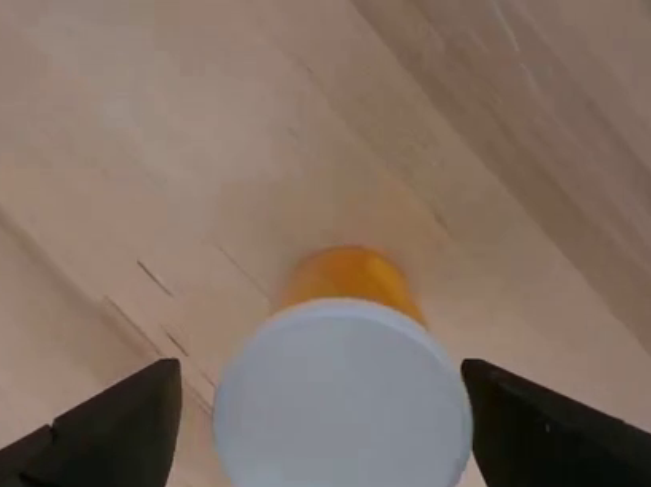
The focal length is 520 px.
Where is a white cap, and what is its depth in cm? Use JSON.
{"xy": [343, 419], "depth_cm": 8.7}
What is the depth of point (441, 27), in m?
0.127
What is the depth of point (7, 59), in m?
0.145
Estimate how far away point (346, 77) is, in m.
0.133
